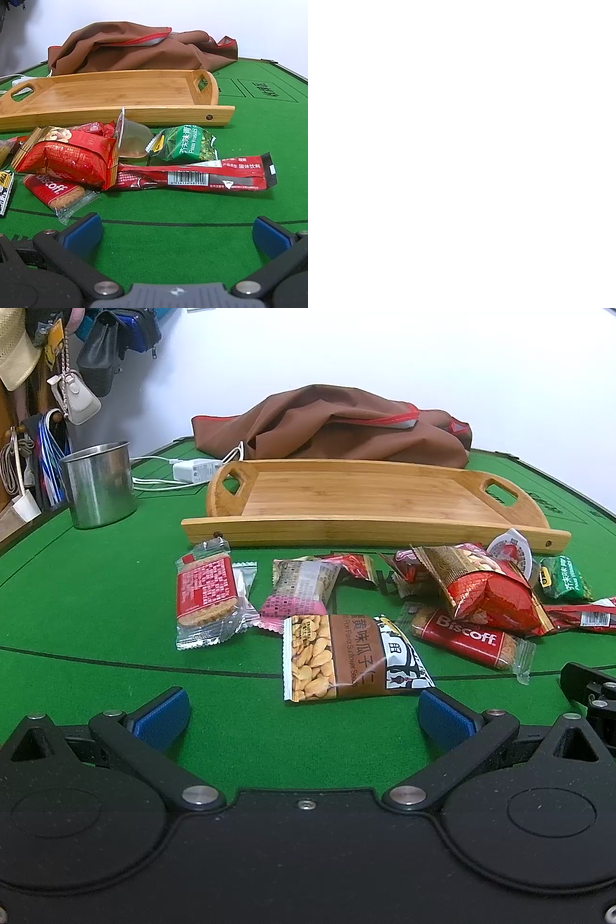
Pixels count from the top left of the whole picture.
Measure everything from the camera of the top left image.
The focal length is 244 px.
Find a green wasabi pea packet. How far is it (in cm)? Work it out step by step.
Pixel: (191, 146)
Edge pixels: (147, 149), (214, 141)
Apparent span = sqrt((214 - 147)**2 + (149 - 141)**2) = 67 px
True span ~ 6.6 cm
Depth = focal length * true span / apparent span = 244 * 6.6 / 67 = 24.0 cm
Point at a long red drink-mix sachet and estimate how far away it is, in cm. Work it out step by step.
Pixel: (198, 173)
Edge pixels: (115, 182), (275, 170)
Apparent span = sqrt((275 - 115)**2 + (182 - 170)**2) = 160 px
True span ~ 13.1 cm
Depth = focal length * true span / apparent span = 244 * 13.1 / 160 = 20.0 cm
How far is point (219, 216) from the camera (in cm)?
17.3
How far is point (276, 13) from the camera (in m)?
0.82
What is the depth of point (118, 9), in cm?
83.7
